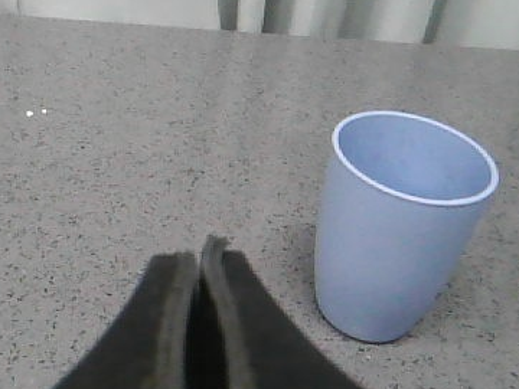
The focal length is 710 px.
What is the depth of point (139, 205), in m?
0.45
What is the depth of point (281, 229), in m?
0.45
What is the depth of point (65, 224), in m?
0.43
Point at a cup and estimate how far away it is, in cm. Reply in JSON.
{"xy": [385, 257], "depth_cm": 33.0}
